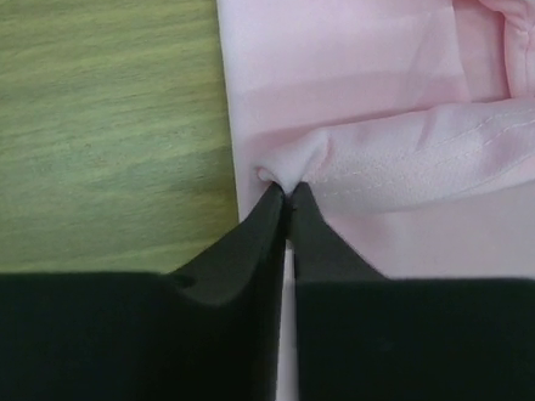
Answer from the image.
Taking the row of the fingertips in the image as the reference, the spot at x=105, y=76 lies above it.
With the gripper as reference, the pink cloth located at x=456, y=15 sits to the right.
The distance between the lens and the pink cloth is 7.8 inches.
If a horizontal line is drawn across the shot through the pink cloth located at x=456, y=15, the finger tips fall below it.
